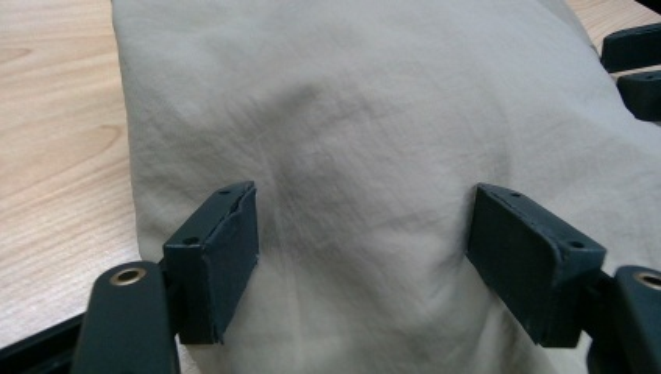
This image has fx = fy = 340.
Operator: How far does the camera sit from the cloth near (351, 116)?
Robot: 9.8 centimeters.
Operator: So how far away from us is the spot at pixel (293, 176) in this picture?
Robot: 9.7 centimeters.
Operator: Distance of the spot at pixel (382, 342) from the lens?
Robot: 8.6 centimeters.
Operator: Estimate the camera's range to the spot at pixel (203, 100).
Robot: 10.5 centimeters.
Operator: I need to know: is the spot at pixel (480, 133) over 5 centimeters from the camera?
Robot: Yes.
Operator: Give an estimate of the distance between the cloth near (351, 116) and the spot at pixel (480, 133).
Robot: 4.1 centimeters.
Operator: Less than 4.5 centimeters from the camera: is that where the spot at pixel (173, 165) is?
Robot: No.
